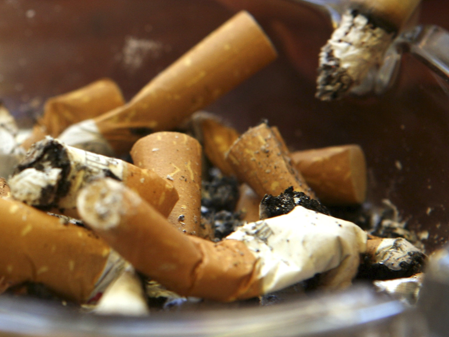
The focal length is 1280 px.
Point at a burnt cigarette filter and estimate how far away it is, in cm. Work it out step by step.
Pixel: (230, 256)
Opposite edges: (83, 219), (357, 265)
Size in pixels = √((357 − 83)² + (265 − 219)²) = 278 px
Physical size ≈ 3.7 cm
Distance = focal length × physical size ÷ size in pixels = 1280 × 3.7 ÷ 278 = 17.0 cm
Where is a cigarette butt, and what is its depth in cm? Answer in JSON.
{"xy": [3, 236], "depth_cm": 17.2}
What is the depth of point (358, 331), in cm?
14.7
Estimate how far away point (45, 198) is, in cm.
17.8
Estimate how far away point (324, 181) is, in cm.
22.3
